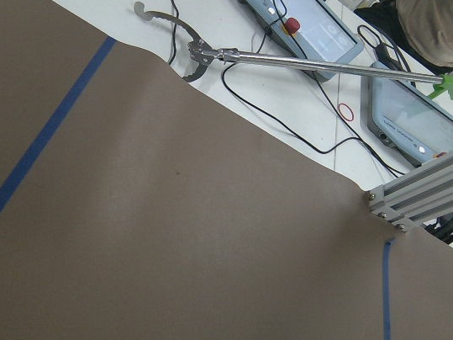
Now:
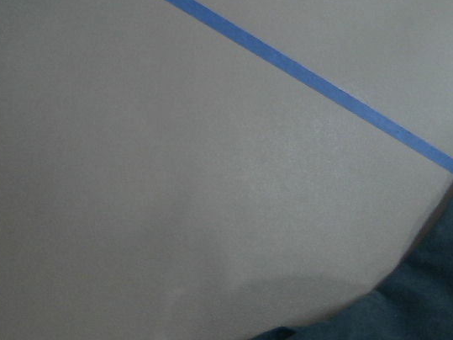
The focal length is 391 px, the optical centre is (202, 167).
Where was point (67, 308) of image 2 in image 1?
out of view
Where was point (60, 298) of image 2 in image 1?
out of view
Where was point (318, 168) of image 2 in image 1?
out of view
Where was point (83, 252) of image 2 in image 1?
out of view
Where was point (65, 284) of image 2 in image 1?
out of view
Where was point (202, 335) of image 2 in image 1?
out of view
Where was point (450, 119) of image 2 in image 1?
out of view
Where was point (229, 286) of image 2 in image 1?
out of view
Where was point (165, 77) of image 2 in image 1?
out of view
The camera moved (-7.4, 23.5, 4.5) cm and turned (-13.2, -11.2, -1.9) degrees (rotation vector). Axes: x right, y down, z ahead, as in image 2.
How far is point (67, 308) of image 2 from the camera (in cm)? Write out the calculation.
Match in image 1: out of view, so can't triangulate
Depth by eye ≈ 15.9 cm
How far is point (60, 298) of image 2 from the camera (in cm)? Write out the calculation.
Match in image 1: out of view, so can't triangulate
Depth by eye ≈ 16.0 cm
